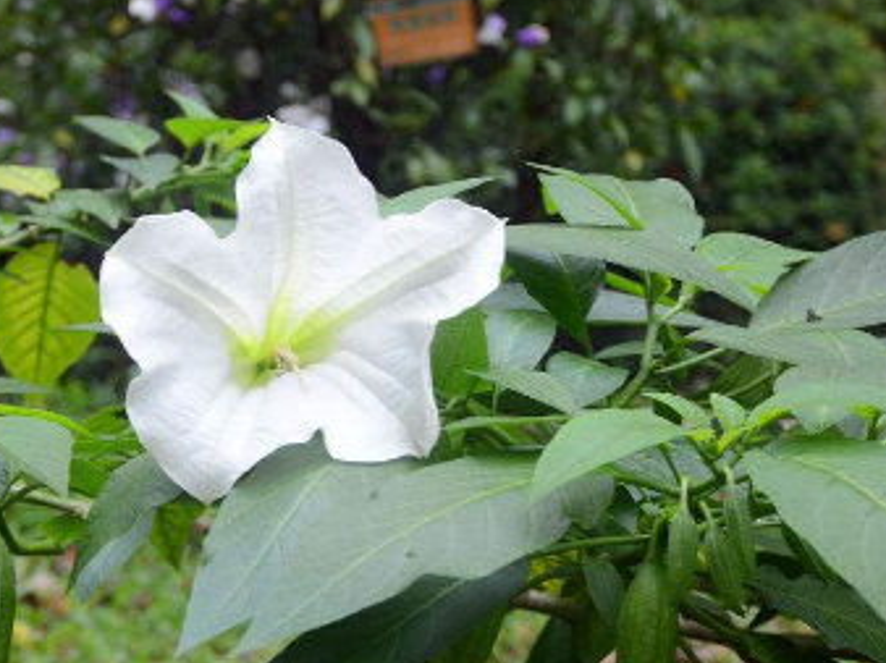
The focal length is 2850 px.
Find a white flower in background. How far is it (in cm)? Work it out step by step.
Location: (294, 318)
Opposite edges: (132, 386), (499, 224)
Size in the image = sqrt((499 - 132)**2 + (386 - 224)**2) = 401 px
Actual size ~ 15.3 cm
Depth = focal length * actual size / size in the image = 2850 * 15.3 / 401 = 108.7 cm
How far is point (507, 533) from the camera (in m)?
0.991
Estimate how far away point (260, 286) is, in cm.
110.3
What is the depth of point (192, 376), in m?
1.076
